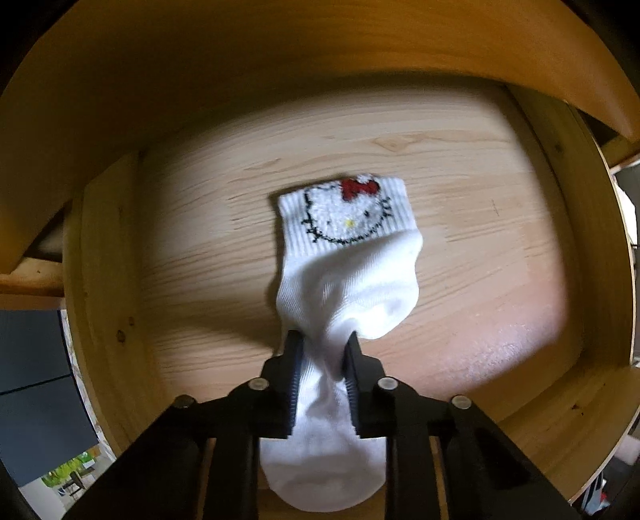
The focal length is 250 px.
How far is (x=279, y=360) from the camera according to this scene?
0.09m

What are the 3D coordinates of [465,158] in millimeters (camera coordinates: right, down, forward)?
(85, -68, 113)

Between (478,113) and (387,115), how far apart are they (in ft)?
0.24

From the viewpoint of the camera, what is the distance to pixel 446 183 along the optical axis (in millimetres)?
112

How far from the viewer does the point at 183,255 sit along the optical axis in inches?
4.54

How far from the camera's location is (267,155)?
11.6 cm

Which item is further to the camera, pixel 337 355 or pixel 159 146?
pixel 159 146

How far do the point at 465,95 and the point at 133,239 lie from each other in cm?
24.1

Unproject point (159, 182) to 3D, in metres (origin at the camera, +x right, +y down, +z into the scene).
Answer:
(-0.098, -0.056, 0.118)

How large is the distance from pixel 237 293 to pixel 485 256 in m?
0.13

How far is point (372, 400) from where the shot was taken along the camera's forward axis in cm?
6.9

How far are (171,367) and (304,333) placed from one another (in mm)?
81

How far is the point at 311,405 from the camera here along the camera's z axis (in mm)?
104

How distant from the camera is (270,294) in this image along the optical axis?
0.373 ft

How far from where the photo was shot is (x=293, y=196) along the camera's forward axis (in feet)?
0.36

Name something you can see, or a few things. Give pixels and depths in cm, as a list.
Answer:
- white sock (348,276): 10.1 cm
- open drawer (460,240): 11.1 cm
